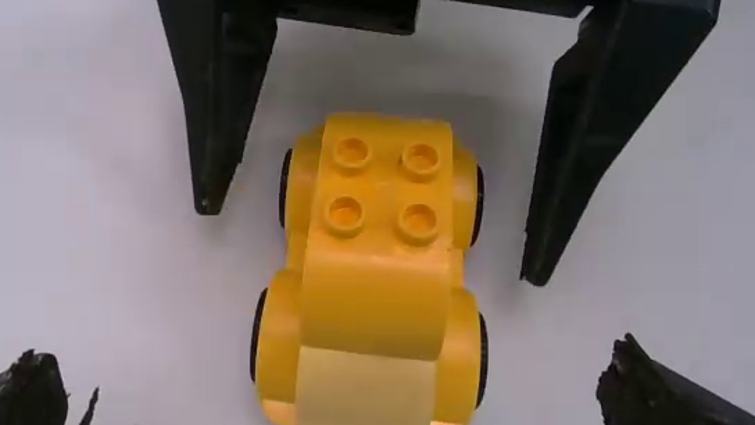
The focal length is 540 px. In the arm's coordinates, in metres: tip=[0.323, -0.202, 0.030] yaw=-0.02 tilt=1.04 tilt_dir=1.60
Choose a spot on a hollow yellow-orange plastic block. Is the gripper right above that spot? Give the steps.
Hollow yellow-orange plastic block: pixel (371, 345)
Spot straight below the gripper: (339, 424)
Offset right in the image ≈ 0.009 m
Offset up in the image ≈ 0.014 m
Image right, in the arm's axes = (cos(yaw), sin(yaw)) = (cos(-0.02), sin(-0.02)) = (1.000, -0.020)
Image up, in the arm's axes = (-sin(yaw), cos(yaw)) = (0.020, 1.000)
Move = offset right · image right + offset up · image up = 0.009 · (1.000, -0.020) + 0.014 · (0.020, 1.000) = (0.009, 0.014) m
New position = tip + move = (0.323, -0.202) + (0.009, 0.014) = (0.332, -0.188) m
Length of the move = √(0.009² + 0.014²) = 0.017 m
Lined up (within 0.02 m)? 0.017 < 0.02, so yes
